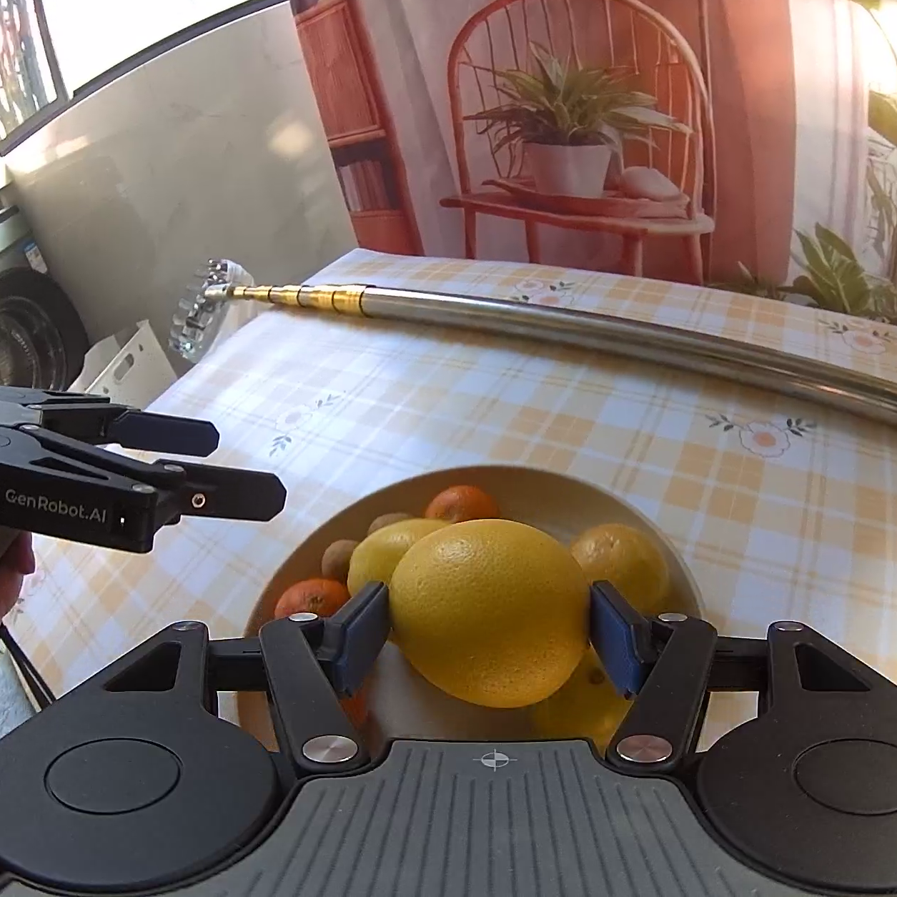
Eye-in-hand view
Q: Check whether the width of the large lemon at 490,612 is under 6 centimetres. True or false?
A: true
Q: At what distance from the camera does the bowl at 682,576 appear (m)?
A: Looks like 0.203 metres.
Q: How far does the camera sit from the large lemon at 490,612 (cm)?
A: The camera is 11.6 centimetres from the large lemon at 490,612.
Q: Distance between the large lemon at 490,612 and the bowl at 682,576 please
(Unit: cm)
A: I'd say 11.8 centimetres.
